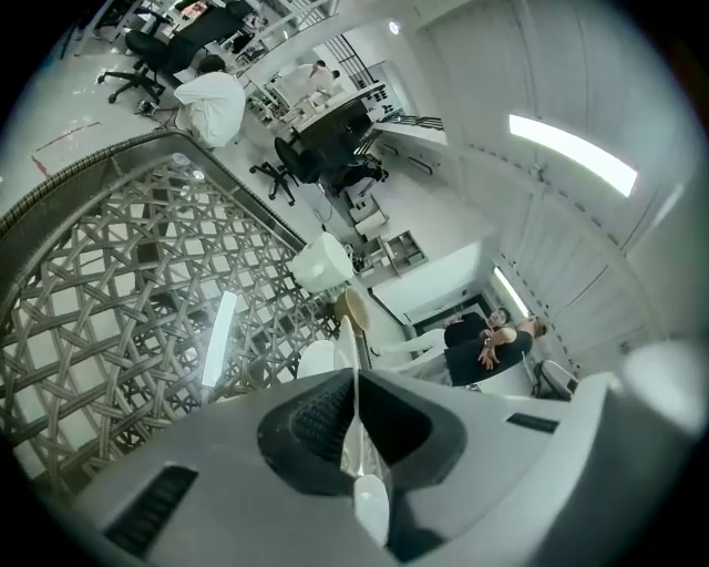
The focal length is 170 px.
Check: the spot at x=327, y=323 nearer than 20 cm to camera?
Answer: No
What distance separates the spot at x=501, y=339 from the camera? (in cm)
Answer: ~85.5 cm
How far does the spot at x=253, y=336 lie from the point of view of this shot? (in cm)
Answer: ~19.4 cm
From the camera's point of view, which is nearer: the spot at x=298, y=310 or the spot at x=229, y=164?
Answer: The spot at x=298, y=310
